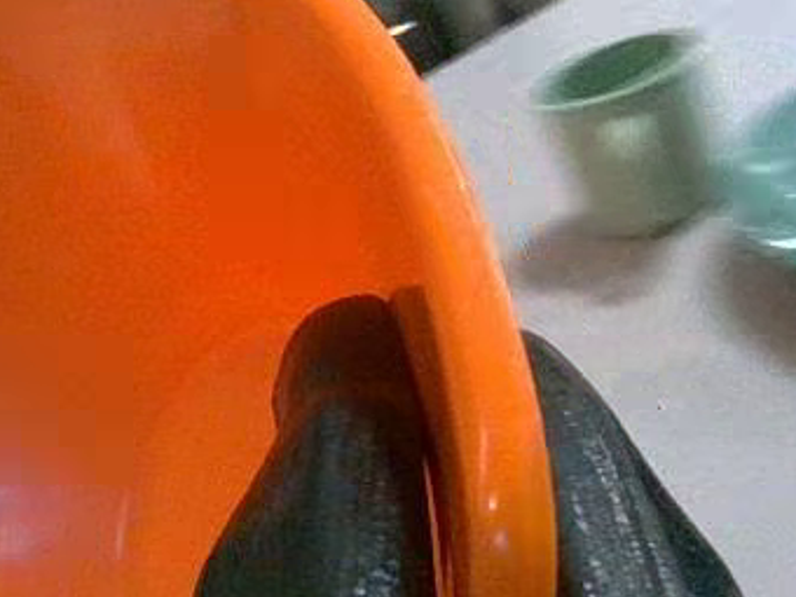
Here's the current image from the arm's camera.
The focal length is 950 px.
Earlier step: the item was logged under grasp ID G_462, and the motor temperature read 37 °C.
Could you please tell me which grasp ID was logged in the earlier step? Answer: The grasp ID logged was G_462.
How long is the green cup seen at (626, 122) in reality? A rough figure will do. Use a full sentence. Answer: The overall length of the green cup seen at (626, 122) works out to 96mm.
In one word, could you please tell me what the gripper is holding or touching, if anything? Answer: Bowl
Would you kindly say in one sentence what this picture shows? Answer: It shows a close-up of dark gripper fingers around the rim of an orange, bowl-like object, with a green cup and a teal object on a pale surface behind it.
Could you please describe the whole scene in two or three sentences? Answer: A dark, rubbery two-fingered gripper has its fingers on either side of the rim of a large, glossy orange object that looks like a bowl. Behind it, on a pale surface, there is a blurry light green cup, with part of a teal object at the right edge. A dark area is visible at the top of the picture.
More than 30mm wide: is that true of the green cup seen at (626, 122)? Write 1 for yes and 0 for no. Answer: 1
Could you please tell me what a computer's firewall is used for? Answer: Blocking unwanted network traffic
